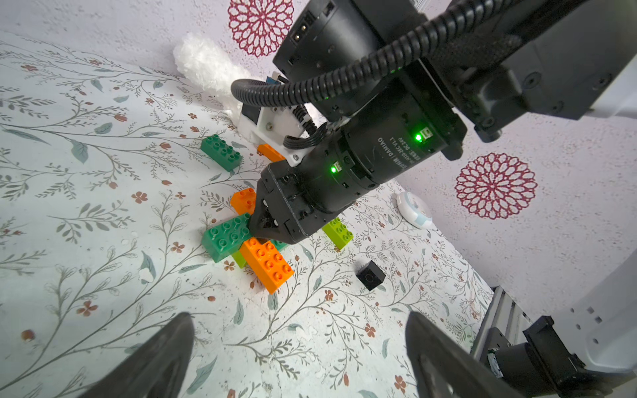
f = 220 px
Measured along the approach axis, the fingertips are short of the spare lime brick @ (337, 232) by 10.1 inches.
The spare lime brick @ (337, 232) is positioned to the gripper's right.
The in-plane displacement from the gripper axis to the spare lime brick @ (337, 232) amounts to 2.4 inches to the right and 5.5 inches down.
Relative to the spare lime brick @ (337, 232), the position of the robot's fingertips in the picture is lower.
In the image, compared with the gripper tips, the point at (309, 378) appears lower.
